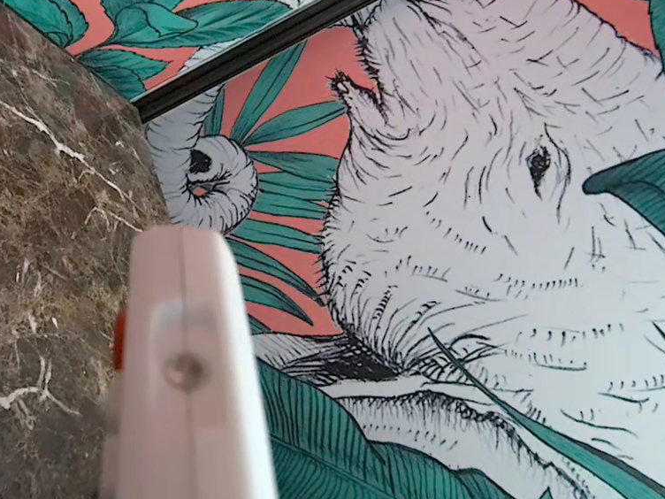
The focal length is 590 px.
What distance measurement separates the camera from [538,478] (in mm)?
809

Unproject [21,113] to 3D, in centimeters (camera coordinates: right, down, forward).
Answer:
(-29.1, -11.8, 50.1)

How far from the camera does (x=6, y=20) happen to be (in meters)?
0.528

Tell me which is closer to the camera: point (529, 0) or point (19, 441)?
point (19, 441)

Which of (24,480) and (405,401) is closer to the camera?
(24,480)

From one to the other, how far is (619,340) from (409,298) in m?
0.228

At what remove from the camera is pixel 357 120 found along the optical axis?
88.8 centimetres

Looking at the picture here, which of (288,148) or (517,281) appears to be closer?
(517,281)

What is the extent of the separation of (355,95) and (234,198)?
0.228 metres

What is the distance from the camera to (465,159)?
33.90 inches

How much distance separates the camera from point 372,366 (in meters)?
0.846

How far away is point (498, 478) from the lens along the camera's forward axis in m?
0.814

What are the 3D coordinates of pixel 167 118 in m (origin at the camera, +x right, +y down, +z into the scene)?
(-0.270, -0.200, 0.928)

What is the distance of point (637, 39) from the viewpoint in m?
0.849

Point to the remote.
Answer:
(190, 446)

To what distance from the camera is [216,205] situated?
90.1cm

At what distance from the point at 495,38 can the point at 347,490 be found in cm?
59.5

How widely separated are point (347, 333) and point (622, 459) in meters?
0.318
